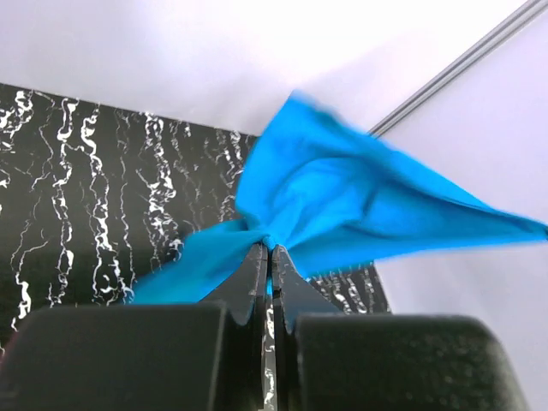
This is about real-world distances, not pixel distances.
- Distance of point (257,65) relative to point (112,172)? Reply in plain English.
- Somewhere around 368 mm.
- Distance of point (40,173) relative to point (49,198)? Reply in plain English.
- Somewhere around 50 mm.
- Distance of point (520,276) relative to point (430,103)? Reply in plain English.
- Somewhere around 492 mm.
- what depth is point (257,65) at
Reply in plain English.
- Point (257,65) sits about 707 mm away.
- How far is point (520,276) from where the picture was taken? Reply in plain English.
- 730 mm.
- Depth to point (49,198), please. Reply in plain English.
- About 555 mm.
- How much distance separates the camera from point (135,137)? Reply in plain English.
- About 707 mm.
